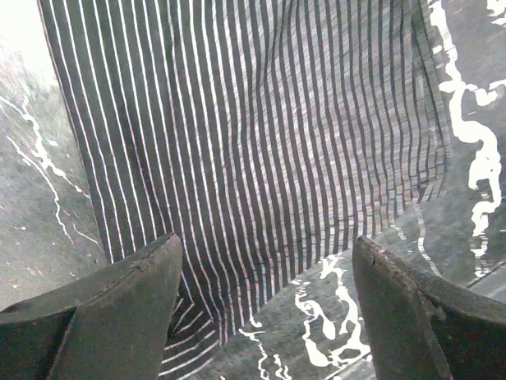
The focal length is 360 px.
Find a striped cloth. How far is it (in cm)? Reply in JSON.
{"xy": [256, 107], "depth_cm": 17.4}
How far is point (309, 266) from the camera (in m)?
0.206
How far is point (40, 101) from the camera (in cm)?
14.6
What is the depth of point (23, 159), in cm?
14.9
